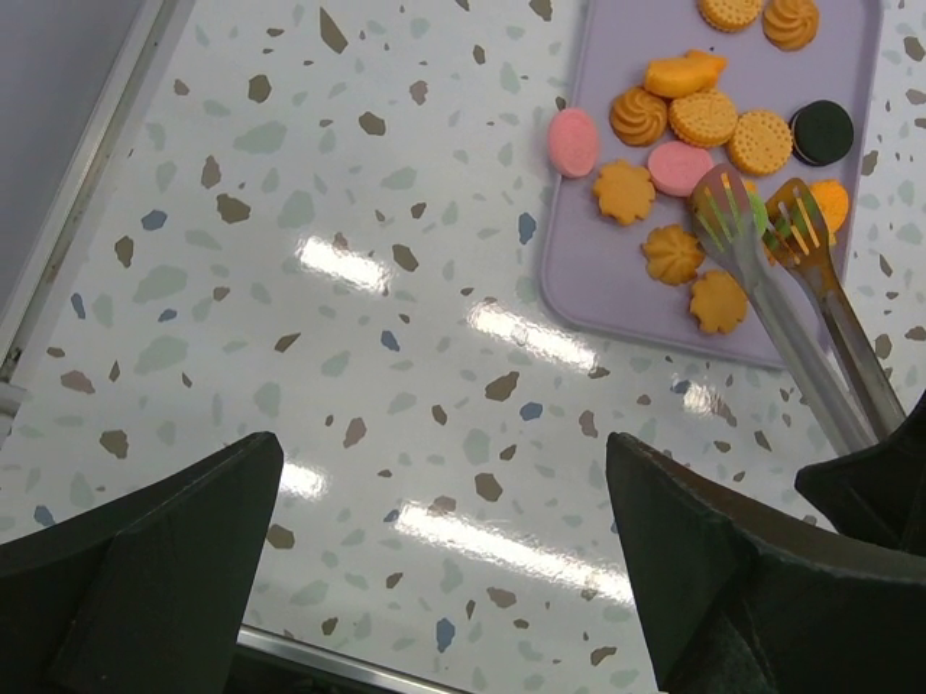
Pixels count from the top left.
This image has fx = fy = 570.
Query: Is the cookies farther from the left or right edge of the photo?
A: right
B: left
Result: B
Query: If I push the cookies from its right side, will it move toward the centre or away from the centre of the photo?
A: toward the centre
B: away from the centre
Result: A
